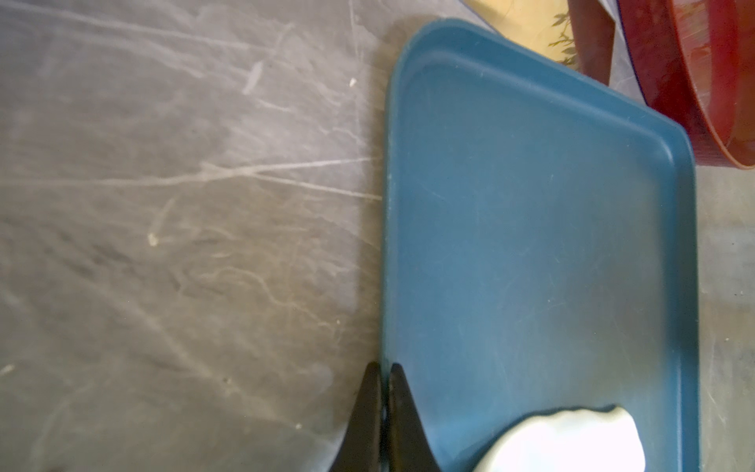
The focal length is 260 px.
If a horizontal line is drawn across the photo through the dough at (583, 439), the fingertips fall above it.
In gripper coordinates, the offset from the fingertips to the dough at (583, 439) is 11 centimetres to the right, 7 centimetres down and 2 centimetres forward.
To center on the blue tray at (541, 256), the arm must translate right.
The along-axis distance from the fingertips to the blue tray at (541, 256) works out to 5 centimetres.
